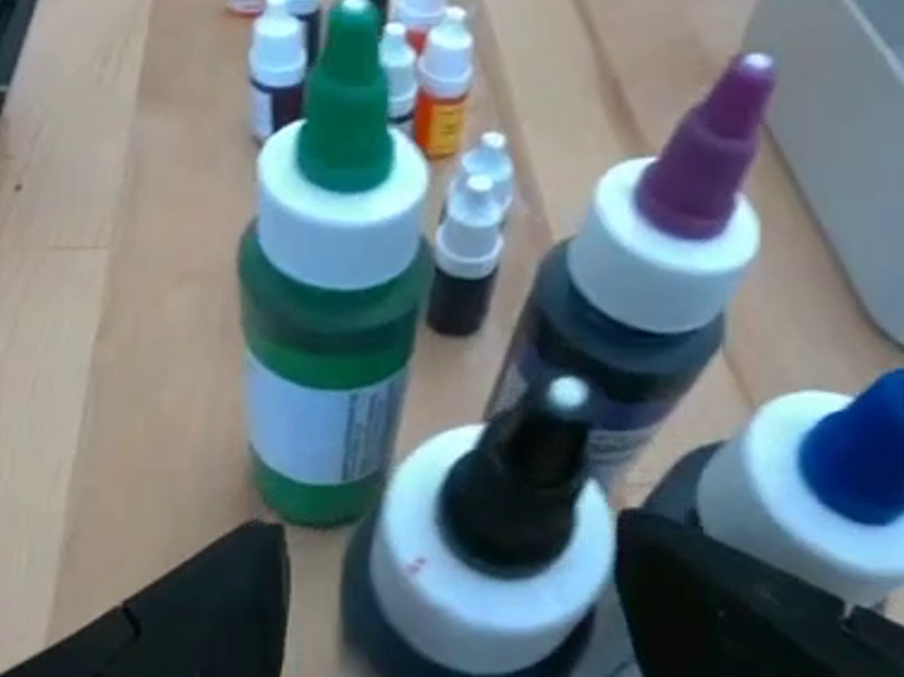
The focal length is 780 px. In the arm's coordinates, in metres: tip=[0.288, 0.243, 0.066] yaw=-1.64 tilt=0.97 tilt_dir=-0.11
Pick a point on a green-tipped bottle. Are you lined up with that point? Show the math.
Green-tipped bottle: pixel (333, 309)
Going straight down, the gripper lands at: (456, 536)
Gap right in the image ~ -0.020 m
Gap up in the image ~ 0.038 m
Image right, in the arm's axes = (cos(yaw), sin(yaw)) = (cos(-1.64), sin(-1.64)) = (-0.069, -0.998)
Image up, in the arm's axes = (-sin(yaw), cos(yaw)) = (0.998, -0.069)
Move = gap right * image right + gap up * image up = -0.020 * (-0.069, -0.998) + 0.038 * (0.998, -0.069) = (0.039, 0.017) m
Target = tip + move = (0.288, 0.243) + (0.039, 0.017) = (0.327, 0.260) m
Length of the move = sqrt(0.039**2 + 0.017**2) = 0.043 m
Lined up (within 0.02 m)? 0.043 >= 0.02, so no
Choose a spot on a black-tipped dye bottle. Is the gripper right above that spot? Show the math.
Black-tipped dye bottle: pixel (479, 599)
Going straight down, the gripper lands at: (456, 536)
Gap right in the image ~ -0.001 m
Gap up in the image ~ -0.014 m
Image right, in the arm's axes = (cos(yaw), sin(yaw)) = (cos(-1.64), sin(-1.64)) = (-0.069, -0.998)
Image up, in the arm's axes = (-sin(yaw), cos(yaw)) = (0.998, -0.069)
Move = gap right * image right + gap up * image up = -0.001 * (-0.069, -0.998) + (-0.014) * (0.998, -0.069) = (-0.014, 0.002) m
Target = tip + move = (0.288, 0.243) + (-0.014, 0.002) = (0.274, 0.245) m
Length of the move = sqrt((-0.014)**2 + 0.002**2) = 0.014 m
Lined up (within 0.02 m)? 0.014 < 0.02, so yes
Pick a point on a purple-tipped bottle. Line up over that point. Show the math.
Purple-tipped bottle: pixel (646, 295)
Going straight down, the gripper lands at: (456, 536)
Gap right in the image ~ 0.030 m
Gap up in the image ~ 0.036 m
Image right, in the arm's axes = (cos(yaw), sin(yaw)) = (cos(-1.64), sin(-1.64)) = (-0.069, -0.998)
Image up, in the arm's axes = (-sin(yaw), cos(yaw)) = (0.998, -0.069)
Move = gap right * image right + gap up * image up = 0.030 * (-0.069, -0.998) + 0.036 * (0.998, -0.069) = (0.034, -0.032) m
Target = tip + move = (0.288, 0.243) + (0.034, -0.032) = (0.322, 0.211) m
Length of the move = sqrt(0.034**2 + (-0.032)**2) = 0.047 m
Lined up before moving (within 0.02 m)? 0.047 >= 0.02, so no
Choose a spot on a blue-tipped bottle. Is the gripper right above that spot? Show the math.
Blue-tipped bottle: pixel (845, 510)
Going straight down, the gripper lands at: (456, 536)
Gap right in the image ~ 0.042 m
Gap up in the image ~ -0.005 m, ignoring height (the point only appears above the landing spot because of the viewpoint)
Image right, in the arm's axes = (cos(yaw), sin(yaw)) = (cos(-1.64), sin(-1.64)) = (-0.069, -0.998)
Image up, in the arm's axes = (-sin(yaw), cos(yaw)) = (0.998, -0.069)
Move = gap right * image right + gap up * image up = 0.042 * (-0.069, -0.998) + (-0.005) * (0.998, -0.069) = (-0.008, -0.042) m
Target = tip + move = (0.288, 0.243) + (-0.008, -0.042) = (0.280, 0.201) m
Length of the move = sqrt((-0.008)**2 + (-0.042)**2) = 0.043 m
Lined up (within 0.02 m)? 0.043 >= 0.02, so no
